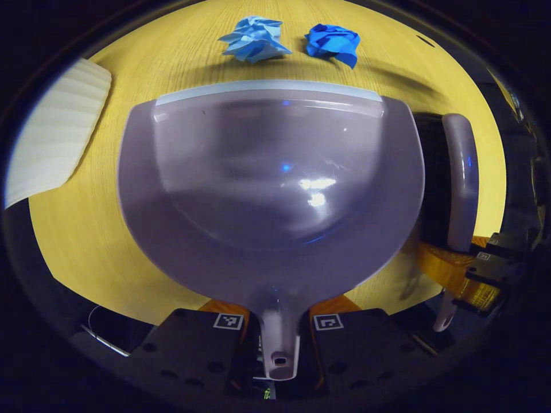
1. What is the distance between the camera and the dustpan at (270, 189) (centimeters)? Answer in JSON.
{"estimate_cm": 16.0}
2. Checking: how far is point (205, 167) from my camera right now (centimeters)? Answer in JSON.
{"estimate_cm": 16.0}
3. How far is point (204, 154) from the dustpan at (270, 189) (centimeters)? Answer in JSON.
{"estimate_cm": 7.6}
4. What distance is there between point (235, 127) and point (276, 190) (centimeters)? Answer in JSON.
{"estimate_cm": 7.9}
5. Tell me how far into the scene point (276, 190) sits, measured from the camera. Answer in centimeters. Answer in JSON.
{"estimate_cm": 16.0}
6. Give me the depth of point (204, 154). Answer in centimeters. Answer in JSON.
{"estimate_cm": 15.8}
